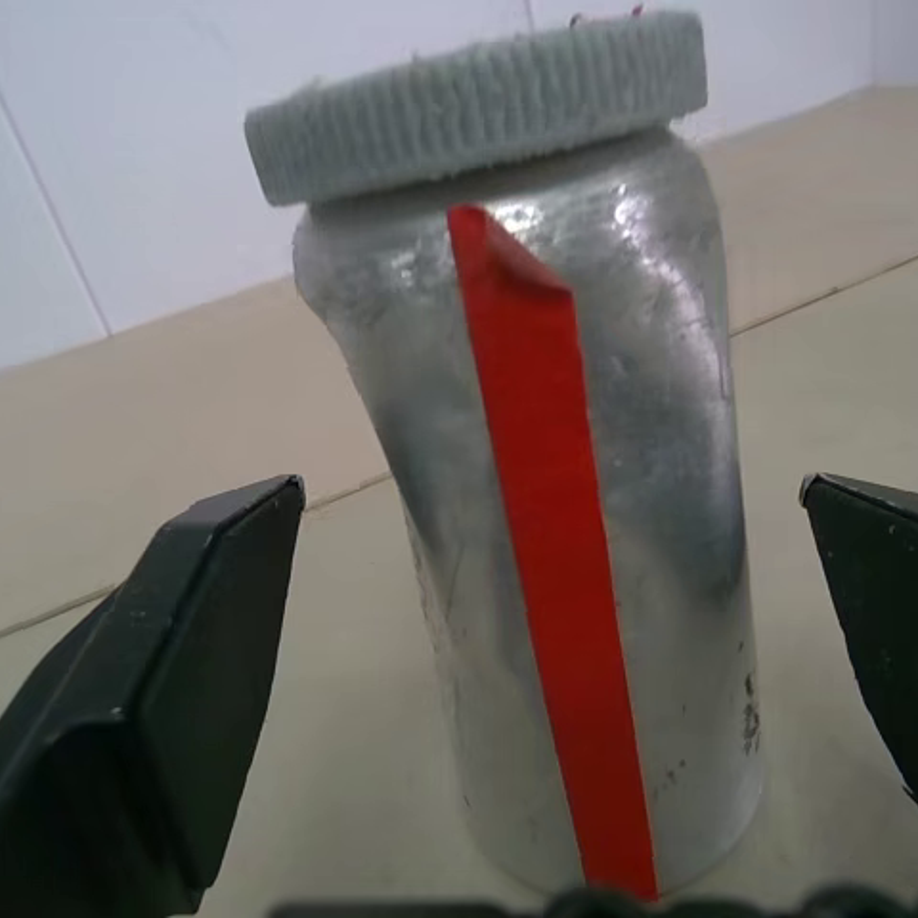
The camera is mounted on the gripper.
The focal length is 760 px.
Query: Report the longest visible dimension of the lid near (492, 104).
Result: Approximately 0.044 m
